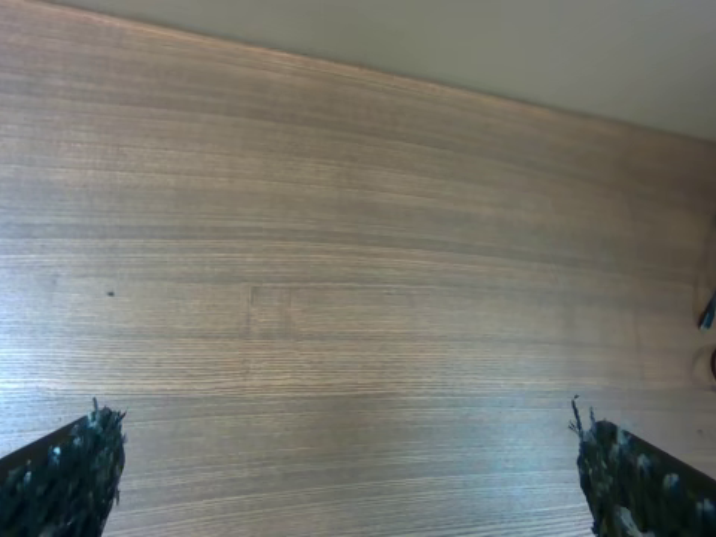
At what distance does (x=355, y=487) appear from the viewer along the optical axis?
0.44 meters

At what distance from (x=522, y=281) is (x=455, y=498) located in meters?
0.25

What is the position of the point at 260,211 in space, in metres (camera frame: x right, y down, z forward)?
(-0.098, -0.058, 0.488)

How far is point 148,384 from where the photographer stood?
0.41 meters

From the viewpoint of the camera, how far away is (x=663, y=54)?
590 millimetres

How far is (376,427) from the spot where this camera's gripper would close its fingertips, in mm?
384

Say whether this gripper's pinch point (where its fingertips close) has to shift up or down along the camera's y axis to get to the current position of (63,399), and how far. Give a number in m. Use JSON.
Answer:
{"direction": "down", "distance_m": 0.070}

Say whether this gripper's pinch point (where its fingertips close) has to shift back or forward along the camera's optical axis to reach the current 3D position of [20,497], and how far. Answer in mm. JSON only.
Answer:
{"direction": "back", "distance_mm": 28}

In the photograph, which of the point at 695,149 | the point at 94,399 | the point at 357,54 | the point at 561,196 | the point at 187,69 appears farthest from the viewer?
the point at 695,149

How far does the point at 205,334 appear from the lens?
1.425ft

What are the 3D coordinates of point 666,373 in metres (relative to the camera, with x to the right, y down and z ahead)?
(0.387, 0.132, 0.601)

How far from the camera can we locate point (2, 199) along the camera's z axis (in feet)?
1.36

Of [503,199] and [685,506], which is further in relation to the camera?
[503,199]

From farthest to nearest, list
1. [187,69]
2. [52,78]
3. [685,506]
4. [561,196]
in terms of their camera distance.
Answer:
[561,196], [187,69], [52,78], [685,506]

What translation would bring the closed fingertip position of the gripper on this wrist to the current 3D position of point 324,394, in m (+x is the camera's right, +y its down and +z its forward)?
(-0.031, 0.084, 0.358)

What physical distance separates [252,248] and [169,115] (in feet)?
0.53

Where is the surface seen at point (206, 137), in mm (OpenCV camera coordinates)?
(-154, -133, 492)

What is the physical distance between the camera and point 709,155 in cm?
76.6

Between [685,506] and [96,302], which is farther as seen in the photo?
[96,302]

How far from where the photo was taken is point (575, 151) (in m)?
0.67

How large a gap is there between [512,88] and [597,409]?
417mm

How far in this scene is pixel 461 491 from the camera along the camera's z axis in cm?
46.9

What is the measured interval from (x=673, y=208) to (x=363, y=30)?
51.5 centimetres

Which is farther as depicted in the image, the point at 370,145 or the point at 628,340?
the point at 628,340

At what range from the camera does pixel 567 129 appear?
67.5 cm

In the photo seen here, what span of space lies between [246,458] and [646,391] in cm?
47.6

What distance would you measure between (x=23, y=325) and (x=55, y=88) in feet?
0.75
